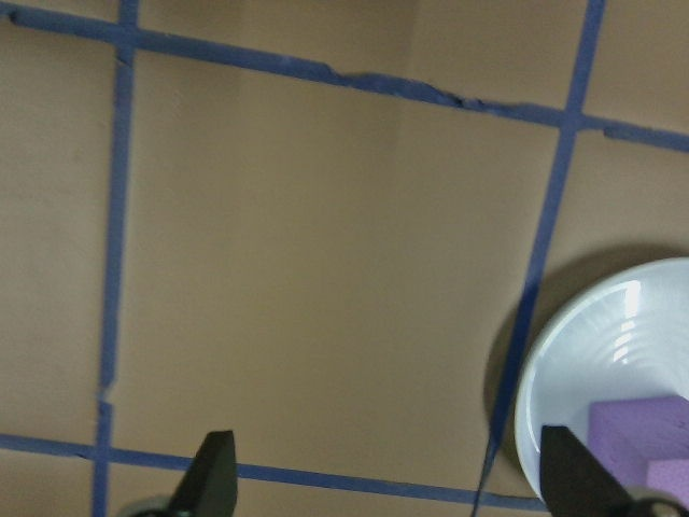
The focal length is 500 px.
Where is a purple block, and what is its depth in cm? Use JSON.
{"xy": [637, 436], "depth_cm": 30.6}
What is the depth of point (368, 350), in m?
0.32
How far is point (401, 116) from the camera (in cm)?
28.4
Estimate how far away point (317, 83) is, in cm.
27.7
